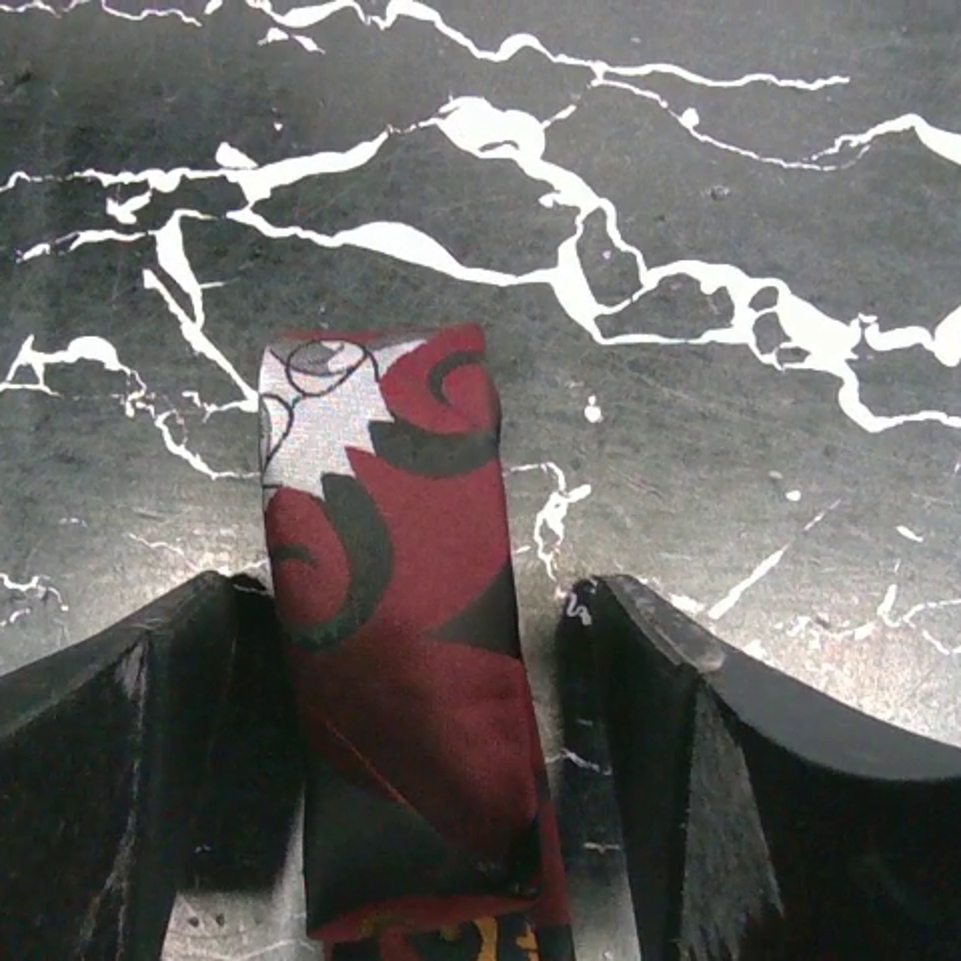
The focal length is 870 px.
Prompt: fingertips to the limp red-and-black patterned fabric necktie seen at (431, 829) under 2 cm? (yes/no)
Response: no

